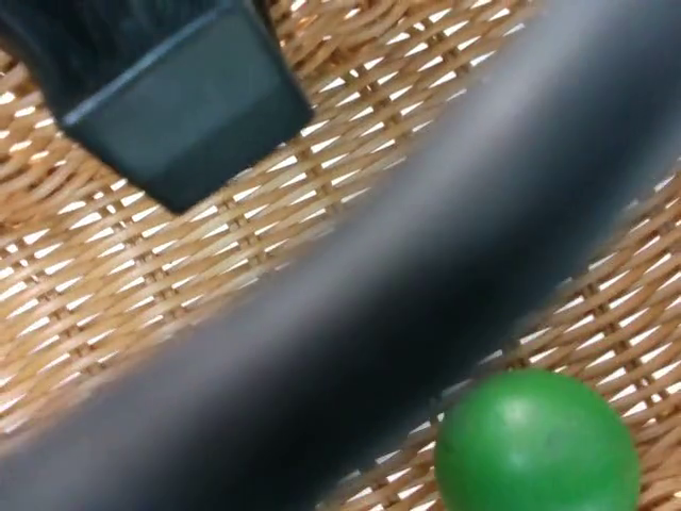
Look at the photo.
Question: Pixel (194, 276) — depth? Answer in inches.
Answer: The camera is 10.0 in from pixel (194, 276).

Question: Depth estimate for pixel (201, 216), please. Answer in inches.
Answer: Somewhere near 10.1 in.

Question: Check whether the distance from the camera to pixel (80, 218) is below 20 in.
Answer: yes

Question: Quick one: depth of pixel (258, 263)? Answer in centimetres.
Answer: Depth: 25.5 cm.

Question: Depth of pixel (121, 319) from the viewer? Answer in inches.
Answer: Approximately 10.0 in.

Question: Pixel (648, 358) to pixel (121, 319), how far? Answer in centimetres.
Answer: 19.9 cm or so.

